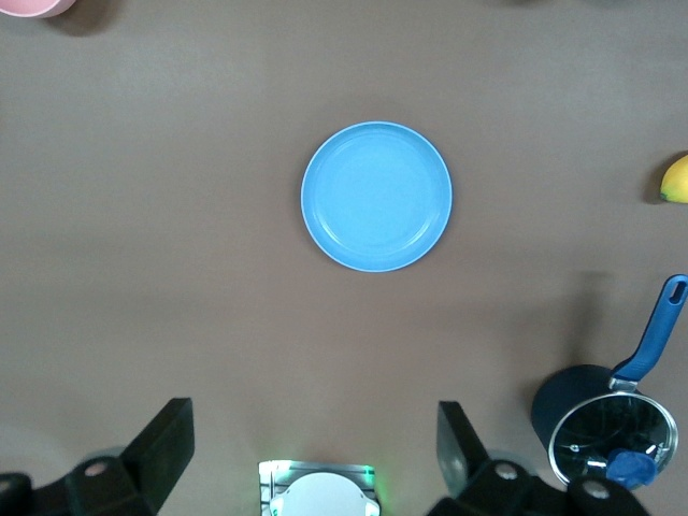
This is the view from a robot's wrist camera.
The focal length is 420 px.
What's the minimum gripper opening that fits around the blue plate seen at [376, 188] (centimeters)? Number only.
19.8
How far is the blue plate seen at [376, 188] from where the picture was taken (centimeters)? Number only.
55.4
